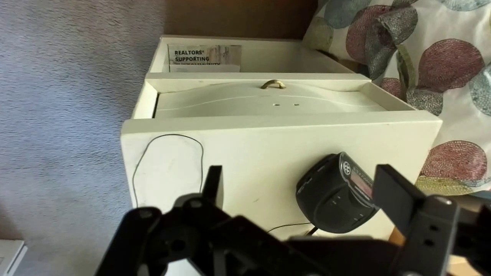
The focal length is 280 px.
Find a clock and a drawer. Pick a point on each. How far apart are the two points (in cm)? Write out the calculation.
Clock: at (334, 197), depth ≈ 39.2 cm
Drawer: at (230, 102), depth ≈ 49.7 cm
Offset in the image plane ≈ 21.1 cm
Depth offset = 49.7 − 39.2 = 10.5 cm
Straight-line distance = √(offset in the image plane² + depth offset²) = √(21.1² + 10.5²) = 23.6 cm
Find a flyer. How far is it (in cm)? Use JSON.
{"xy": [203, 55], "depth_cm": 91.3}
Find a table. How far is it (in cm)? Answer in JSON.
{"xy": [249, 161], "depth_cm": 39.0}
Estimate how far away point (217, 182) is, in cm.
13.5
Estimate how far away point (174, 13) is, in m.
0.88
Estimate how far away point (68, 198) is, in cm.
112.9
